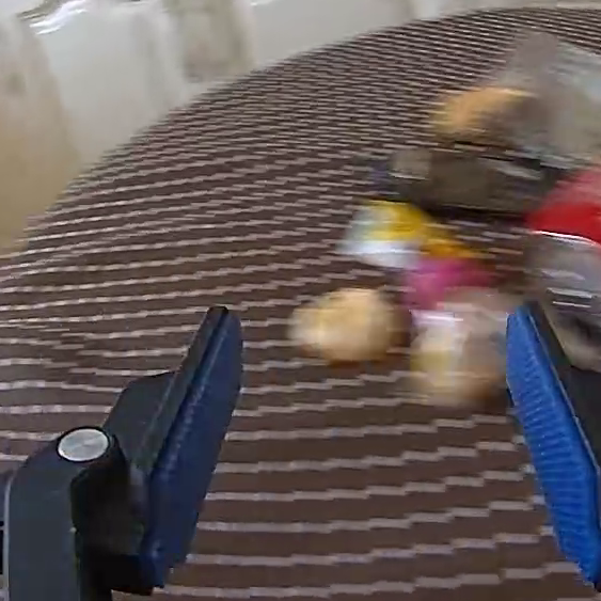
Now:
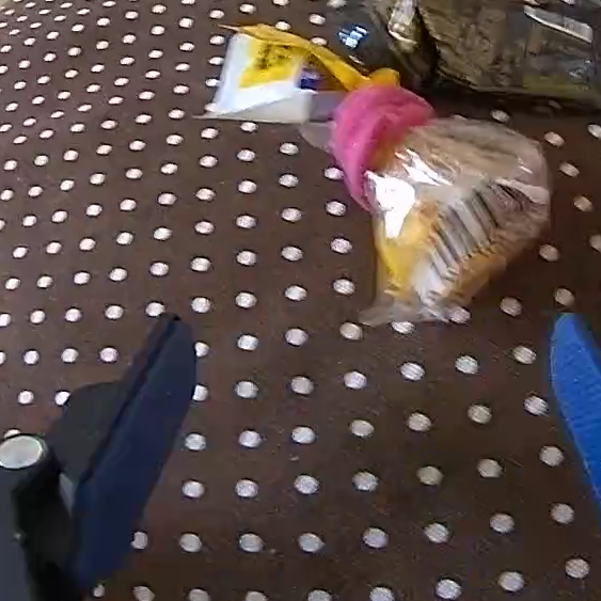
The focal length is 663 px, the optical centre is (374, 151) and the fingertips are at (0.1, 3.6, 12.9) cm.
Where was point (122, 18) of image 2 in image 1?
[202, 167]
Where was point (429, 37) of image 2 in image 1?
[425, 180]
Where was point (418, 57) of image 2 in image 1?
[415, 190]
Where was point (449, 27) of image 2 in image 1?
[440, 172]
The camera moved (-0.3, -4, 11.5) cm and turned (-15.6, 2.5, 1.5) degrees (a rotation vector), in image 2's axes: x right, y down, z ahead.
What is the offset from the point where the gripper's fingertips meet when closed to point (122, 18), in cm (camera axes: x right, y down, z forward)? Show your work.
Same point in image 1: (202, 167)
Lens distortion: too large to triangulate
Depth by eye ≈ 24.4 cm
Right of the camera ≈ -9.9 cm
Down from the camera ≈ -5.2 cm
From the fingertips = (right, down, depth) - fingertips = (-9.9, -5.2, 24.4) - (0.1, 3.6, 12.9) = (-10.0, -8.8, 11.5) cm
Would the fingertips close on that exact spot? no
